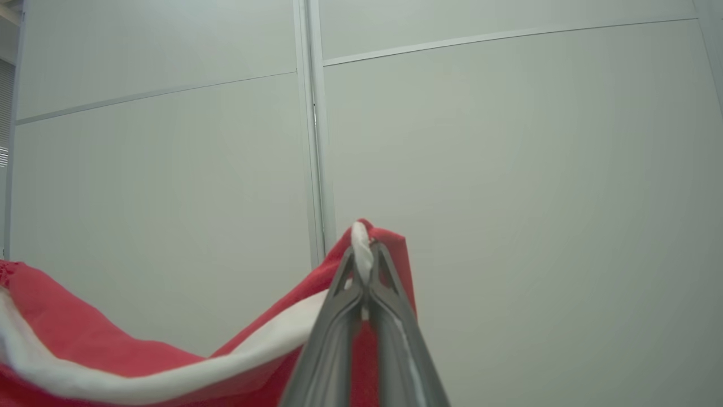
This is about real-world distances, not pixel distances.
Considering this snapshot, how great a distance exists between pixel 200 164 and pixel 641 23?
3.674 ft

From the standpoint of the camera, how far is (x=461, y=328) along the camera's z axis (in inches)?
25.34

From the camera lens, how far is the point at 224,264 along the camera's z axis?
0.728 meters

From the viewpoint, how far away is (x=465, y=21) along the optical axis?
25.26 inches

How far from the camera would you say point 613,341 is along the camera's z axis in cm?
59.5

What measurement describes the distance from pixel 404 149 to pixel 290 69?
354 mm

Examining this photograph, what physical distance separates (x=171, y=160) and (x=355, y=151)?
0.508m

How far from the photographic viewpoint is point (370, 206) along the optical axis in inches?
27.22

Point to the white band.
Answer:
(170, 376)

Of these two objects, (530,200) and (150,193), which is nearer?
(530,200)

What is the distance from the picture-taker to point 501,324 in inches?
24.88

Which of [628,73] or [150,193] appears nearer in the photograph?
[628,73]

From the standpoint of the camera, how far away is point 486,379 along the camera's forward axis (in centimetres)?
62.6

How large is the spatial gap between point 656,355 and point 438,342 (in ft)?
1.557

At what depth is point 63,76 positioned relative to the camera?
31.28 inches

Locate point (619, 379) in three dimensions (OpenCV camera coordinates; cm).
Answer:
(56.6, 33.3, 58.7)

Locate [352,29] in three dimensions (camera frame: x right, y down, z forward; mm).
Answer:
(-24, -489, 682)
